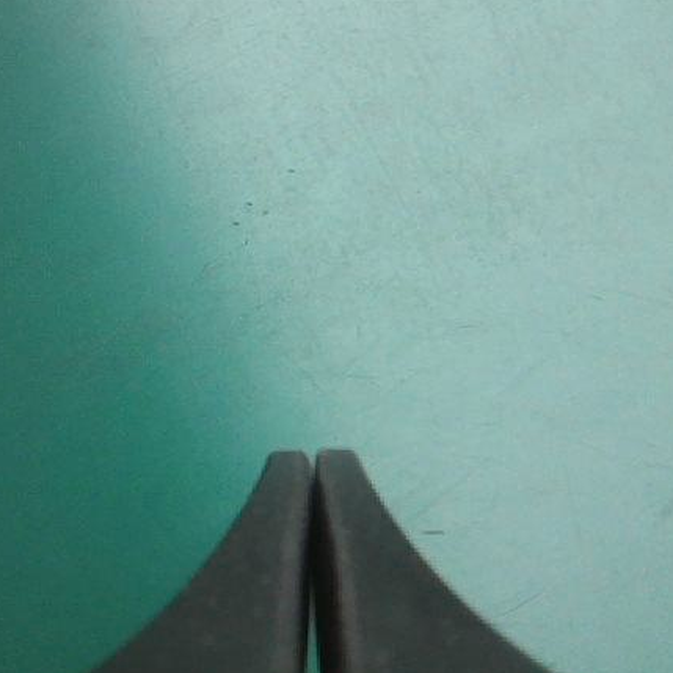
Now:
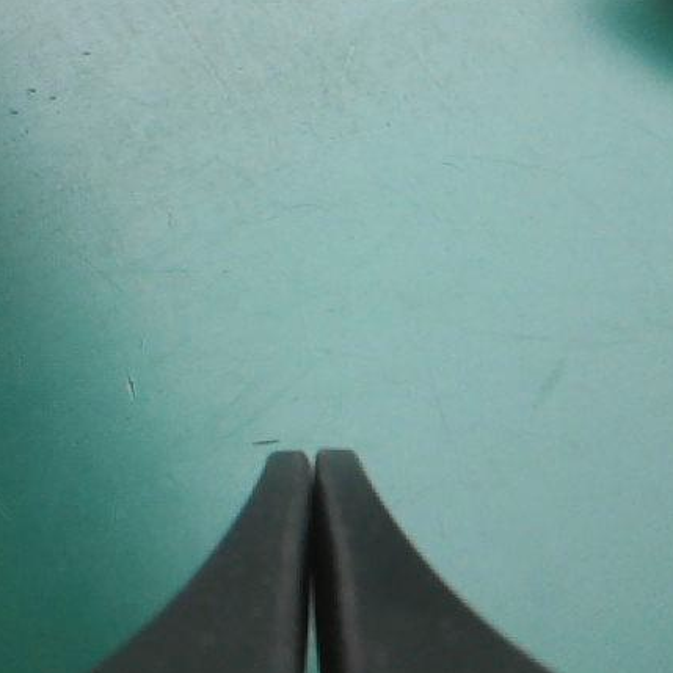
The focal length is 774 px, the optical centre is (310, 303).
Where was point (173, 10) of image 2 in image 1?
[363, 131]
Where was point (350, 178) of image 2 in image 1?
[509, 303]
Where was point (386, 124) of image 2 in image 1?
[543, 254]
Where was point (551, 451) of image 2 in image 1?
[665, 567]
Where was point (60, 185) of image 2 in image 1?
[272, 293]
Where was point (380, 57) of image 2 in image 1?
[541, 187]
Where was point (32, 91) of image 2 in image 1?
[249, 205]
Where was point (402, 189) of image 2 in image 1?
[554, 317]
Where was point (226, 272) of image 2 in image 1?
[403, 382]
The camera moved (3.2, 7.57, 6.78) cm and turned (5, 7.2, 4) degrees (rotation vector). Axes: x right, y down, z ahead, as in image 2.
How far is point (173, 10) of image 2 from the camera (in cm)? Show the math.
In image 1: (363, 131)
Lens distortion: small
With the camera's turn undone = (363, 131) rotated by (-5, -7.2, -4) degrees = (256, 201)
Shift in y = 201 − 10 = 191 px
Pixels from centre = 201 − 303 = -102 px
Depth = (focal length × move down − pixels from centre × move ahead) / shift = (774 × 7.57 − (-102) × 6.78) / 191 = (5859.18 − (-691.56)) / 191 = 6550.74 / 191 = 34.3 cm
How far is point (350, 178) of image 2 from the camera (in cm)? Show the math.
In image 1: (509, 303)
Lens distortion: small
With the camera's turn undone = (509, 303) rotated by (-5, -7.2, -4) degrees = (410, 360)
Shift in y = 360 − 178 = 182 px
Pixels from centre = 360 − 303 = 57 px
Depth = (focal length × move down − pixels from centre × move ahead) / shift = (774 × 7.57 − 57 × 6.78) / 182 = (5859.18 − 386.46) / 182 = 5472.72 / 182 = 30.1 cm
